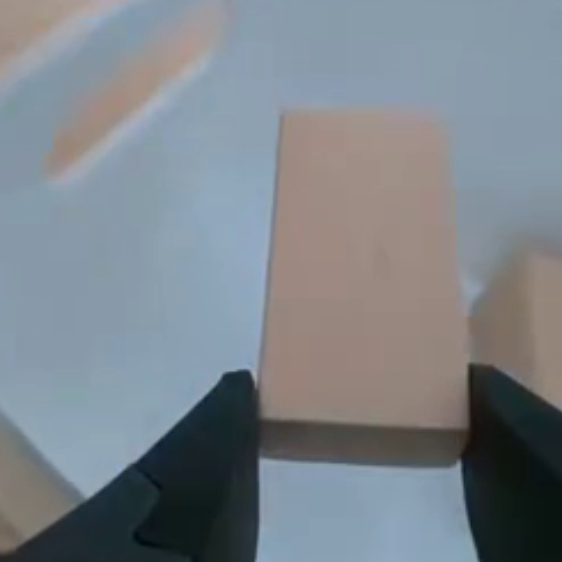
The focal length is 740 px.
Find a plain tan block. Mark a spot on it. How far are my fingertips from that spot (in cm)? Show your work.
Where the fingertips would meet: at (347, 399), depth: about 10.9 cm
Plain tan block: at (361, 372), depth: about 10.0 cm
Ahead = object depth - fingertip depth = 10.0 - 10.9 = -0.9 cm
Right of the fingertips: about 0.1 cm
Down from the fingertips: about -0.5 cm
Total distance = sqrt(ahead^2 + right^2 + down^2) = sqrt((-0.9)^2 + 0.1^2 + (-0.5)^2) = 1.0 cm
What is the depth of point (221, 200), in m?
0.188
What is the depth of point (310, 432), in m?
0.097
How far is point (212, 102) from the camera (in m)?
0.180
